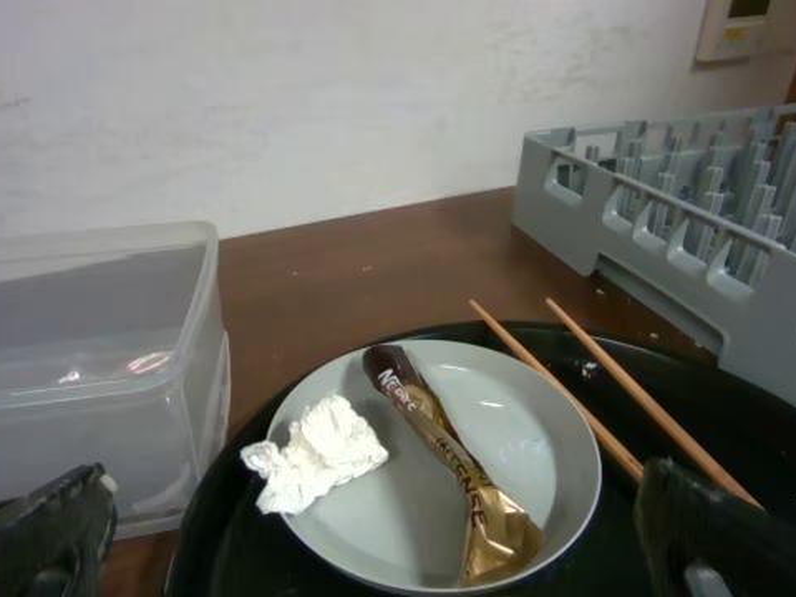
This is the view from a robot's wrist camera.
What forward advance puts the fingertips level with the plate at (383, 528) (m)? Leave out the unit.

0.131

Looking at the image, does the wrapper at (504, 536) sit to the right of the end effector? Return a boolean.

True

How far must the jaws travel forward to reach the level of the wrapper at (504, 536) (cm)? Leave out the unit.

10.2

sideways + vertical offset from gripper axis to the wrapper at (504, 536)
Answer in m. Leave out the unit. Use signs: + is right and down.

[0.058, 0.133]

